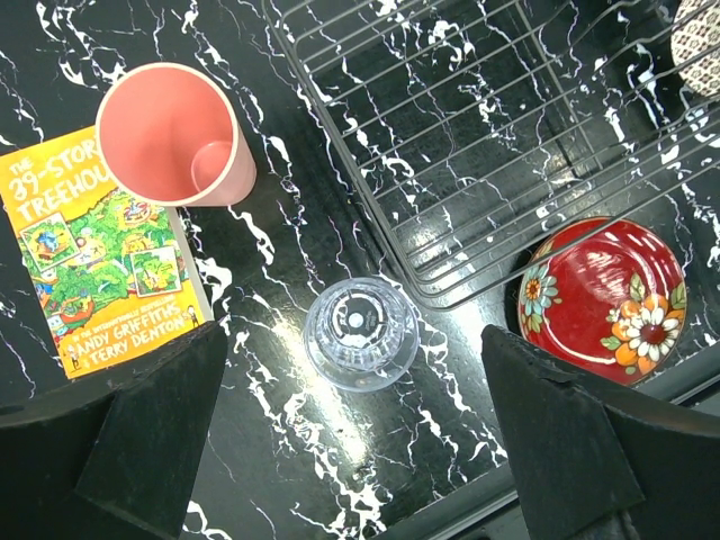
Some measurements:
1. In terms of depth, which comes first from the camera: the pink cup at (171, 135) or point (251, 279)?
The pink cup at (171, 135).
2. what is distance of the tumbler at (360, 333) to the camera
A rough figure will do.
16 inches.
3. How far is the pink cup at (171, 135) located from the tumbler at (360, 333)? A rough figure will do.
9 inches.
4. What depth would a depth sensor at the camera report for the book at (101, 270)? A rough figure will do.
15 inches.
